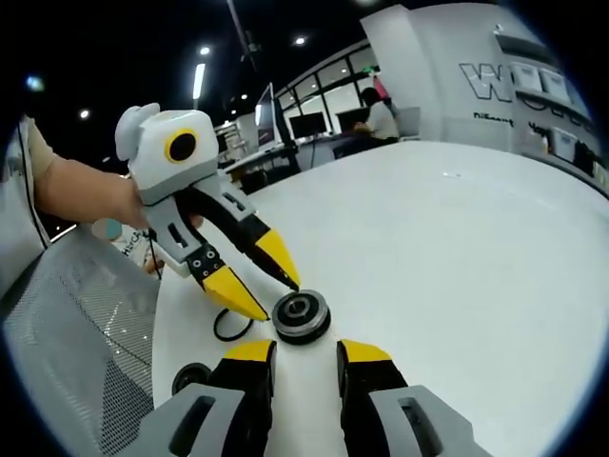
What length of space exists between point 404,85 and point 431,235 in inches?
91.08

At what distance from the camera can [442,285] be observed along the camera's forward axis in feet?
0.455

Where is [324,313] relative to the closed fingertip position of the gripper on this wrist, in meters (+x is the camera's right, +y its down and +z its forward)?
(0.008, -0.011, 0.009)

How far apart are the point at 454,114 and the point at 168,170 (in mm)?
2278

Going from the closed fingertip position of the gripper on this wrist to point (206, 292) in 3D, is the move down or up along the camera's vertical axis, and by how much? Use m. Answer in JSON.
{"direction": "up", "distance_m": 0.026}

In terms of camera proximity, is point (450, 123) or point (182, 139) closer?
point (182, 139)

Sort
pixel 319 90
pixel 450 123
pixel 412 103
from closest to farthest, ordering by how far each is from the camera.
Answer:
pixel 450 123
pixel 412 103
pixel 319 90

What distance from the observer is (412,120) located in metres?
1.663

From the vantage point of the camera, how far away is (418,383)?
84 mm

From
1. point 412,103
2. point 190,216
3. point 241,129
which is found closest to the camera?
point 190,216

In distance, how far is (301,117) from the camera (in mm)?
2110

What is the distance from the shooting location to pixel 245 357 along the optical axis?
82mm

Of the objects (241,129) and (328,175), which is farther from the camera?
(241,129)

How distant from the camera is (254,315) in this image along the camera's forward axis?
12.4 cm

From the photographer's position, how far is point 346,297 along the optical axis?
16.2cm

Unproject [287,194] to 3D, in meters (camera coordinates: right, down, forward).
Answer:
(-0.046, -0.111, 0.470)

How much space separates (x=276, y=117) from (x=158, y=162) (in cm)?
58.9

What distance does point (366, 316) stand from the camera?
14.0cm

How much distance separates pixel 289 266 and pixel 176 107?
4.004m

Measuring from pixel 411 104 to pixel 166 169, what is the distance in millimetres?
2372

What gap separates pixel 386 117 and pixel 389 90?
0.438m

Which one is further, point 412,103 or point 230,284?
point 412,103

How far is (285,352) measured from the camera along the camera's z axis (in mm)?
131

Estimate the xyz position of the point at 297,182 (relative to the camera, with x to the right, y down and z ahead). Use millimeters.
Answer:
(-28, -166, 550)

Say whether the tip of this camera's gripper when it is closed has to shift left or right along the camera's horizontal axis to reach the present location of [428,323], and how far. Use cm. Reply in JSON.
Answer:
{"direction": "right", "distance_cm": 8.3}

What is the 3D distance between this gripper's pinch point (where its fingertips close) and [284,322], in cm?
2.3

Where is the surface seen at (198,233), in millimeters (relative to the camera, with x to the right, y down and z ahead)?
(-84, -6, 140)
